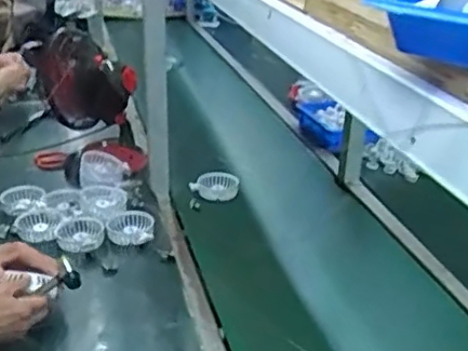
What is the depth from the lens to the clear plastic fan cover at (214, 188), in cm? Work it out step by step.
Edge pixels: (188, 185), (239, 187)
Actual size parallel to the image plane ~ 11.8 cm
Size in the image = sqrt((239 - 188)**2 + (187 - 185)**2) = 51 px
Focal length ~ 630 px
Depth = focal length * actual size / size in the image = 630 * 11.8 / 51 = 145.8 cm
